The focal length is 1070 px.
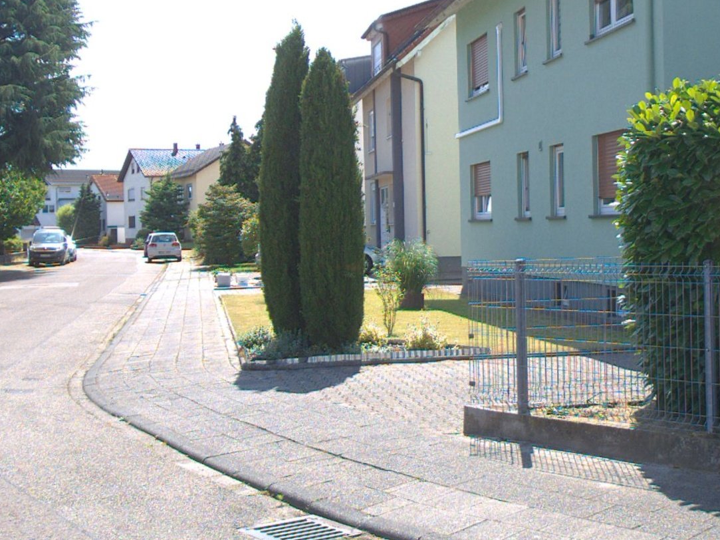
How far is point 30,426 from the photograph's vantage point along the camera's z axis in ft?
31.3

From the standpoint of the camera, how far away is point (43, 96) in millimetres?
43630

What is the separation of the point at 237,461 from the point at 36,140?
37.1 meters

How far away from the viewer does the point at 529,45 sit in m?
21.4

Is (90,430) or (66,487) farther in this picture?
(90,430)

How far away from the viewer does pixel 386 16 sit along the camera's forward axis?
1568 inches

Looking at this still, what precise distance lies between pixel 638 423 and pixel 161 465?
3.42 meters

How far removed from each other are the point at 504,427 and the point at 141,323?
13.2 meters

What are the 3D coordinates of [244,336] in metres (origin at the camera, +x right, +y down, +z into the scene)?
(-1.69, 0.92, 15.72)

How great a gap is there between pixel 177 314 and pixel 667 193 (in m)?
15.4

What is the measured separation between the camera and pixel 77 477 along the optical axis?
7.46 meters

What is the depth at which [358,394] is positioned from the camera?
10.2 metres

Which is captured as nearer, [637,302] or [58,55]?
[637,302]

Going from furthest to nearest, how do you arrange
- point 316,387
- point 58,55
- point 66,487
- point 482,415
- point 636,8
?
point 58,55 > point 636,8 > point 316,387 > point 482,415 > point 66,487

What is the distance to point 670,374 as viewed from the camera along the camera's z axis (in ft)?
24.7

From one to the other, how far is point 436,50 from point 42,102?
18847mm

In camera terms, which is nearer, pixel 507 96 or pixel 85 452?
pixel 85 452

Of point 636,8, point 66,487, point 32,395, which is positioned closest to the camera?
point 66,487

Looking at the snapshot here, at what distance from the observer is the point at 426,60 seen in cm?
3317

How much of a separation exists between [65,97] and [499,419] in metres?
39.8

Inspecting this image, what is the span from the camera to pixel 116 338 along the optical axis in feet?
57.8

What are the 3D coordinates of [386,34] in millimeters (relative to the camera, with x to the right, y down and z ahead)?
(1002, -8407, 39956)

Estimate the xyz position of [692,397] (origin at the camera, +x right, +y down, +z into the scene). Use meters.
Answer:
(2.28, 0.83, 7.32)
